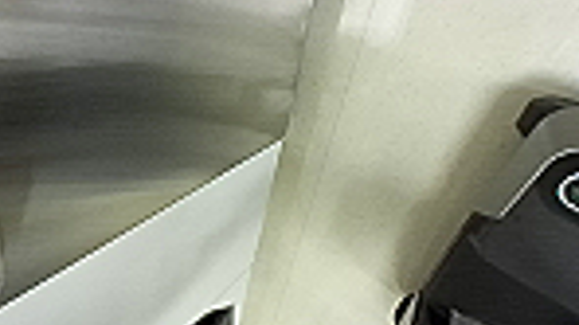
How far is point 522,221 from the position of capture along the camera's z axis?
51.7 cm

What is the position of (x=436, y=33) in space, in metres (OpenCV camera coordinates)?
(0.307, -0.271, 0.746)

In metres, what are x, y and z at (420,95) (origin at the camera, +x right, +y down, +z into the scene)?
(0.296, -0.151, 0.802)

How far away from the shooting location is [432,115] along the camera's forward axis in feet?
2.63

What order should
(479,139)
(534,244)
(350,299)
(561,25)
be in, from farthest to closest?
1. (350,299)
2. (479,139)
3. (561,25)
4. (534,244)

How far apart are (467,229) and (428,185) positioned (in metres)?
0.22

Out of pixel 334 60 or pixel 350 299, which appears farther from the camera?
pixel 350 299

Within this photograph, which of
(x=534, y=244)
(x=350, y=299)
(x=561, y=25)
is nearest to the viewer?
(x=534, y=244)

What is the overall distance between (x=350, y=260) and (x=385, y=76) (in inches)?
22.02

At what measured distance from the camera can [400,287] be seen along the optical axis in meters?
1.01

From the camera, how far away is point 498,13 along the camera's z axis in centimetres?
67.9

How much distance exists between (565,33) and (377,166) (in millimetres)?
455

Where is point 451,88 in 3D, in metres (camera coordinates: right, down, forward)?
(0.349, -0.160, 0.764)

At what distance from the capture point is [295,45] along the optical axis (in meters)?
0.73

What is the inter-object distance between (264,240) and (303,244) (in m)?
0.16

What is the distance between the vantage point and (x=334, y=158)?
0.97 metres

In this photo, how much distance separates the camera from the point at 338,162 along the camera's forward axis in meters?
0.97

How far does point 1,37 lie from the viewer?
0.802ft

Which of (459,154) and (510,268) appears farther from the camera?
(459,154)

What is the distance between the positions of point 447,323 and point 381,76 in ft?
1.81

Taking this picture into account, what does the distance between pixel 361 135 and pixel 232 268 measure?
520mm

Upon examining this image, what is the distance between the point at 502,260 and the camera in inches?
21.73
